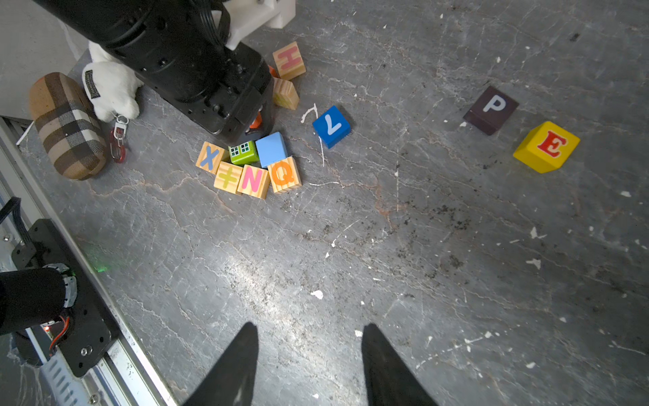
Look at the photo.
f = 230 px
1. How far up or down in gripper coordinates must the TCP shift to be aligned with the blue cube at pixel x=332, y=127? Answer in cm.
Up 4.8 centimetres.
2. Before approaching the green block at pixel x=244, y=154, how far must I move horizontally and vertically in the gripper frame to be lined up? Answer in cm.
Left 7.7 centimetres; up 2.1 centimetres.
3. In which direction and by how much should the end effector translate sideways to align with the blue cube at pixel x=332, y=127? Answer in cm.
Right 1.8 centimetres.
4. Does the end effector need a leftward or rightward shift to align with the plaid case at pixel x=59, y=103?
Left.
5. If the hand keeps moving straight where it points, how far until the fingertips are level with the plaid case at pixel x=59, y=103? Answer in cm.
Roughly 25.6 centimetres.
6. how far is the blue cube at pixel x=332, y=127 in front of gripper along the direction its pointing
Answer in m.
Roughly 0.182 metres.
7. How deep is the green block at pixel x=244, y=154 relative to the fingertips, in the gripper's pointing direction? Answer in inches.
Roughly 7.2 inches.
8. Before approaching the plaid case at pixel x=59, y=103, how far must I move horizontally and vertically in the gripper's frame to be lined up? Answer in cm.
Left 33.5 centimetres; up 6.4 centimetres.
